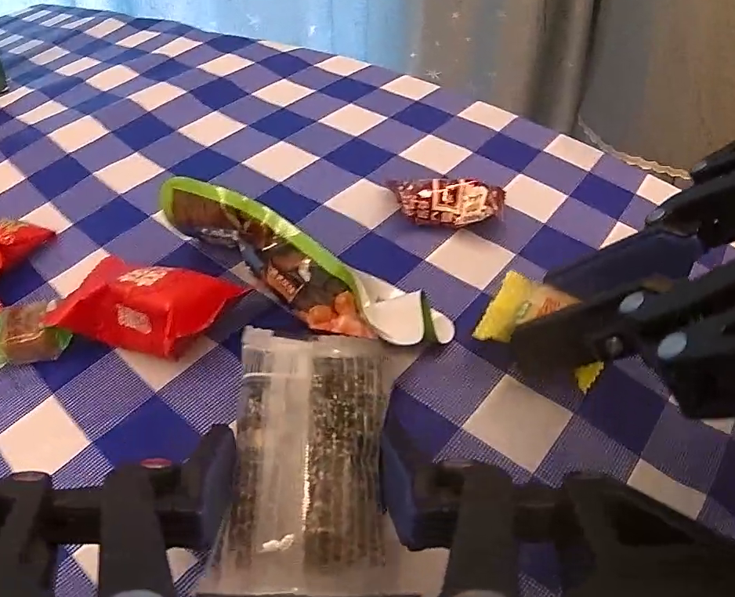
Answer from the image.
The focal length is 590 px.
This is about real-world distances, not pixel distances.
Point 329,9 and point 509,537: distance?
Around 86.8 centimetres, point to point.

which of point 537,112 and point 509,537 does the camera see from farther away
Looks like point 537,112.

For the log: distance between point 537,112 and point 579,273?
112.3 centimetres

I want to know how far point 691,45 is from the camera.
The depth is 87.3 centimetres.

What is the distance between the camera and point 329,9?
Roughly 80.4 centimetres from the viewpoint.

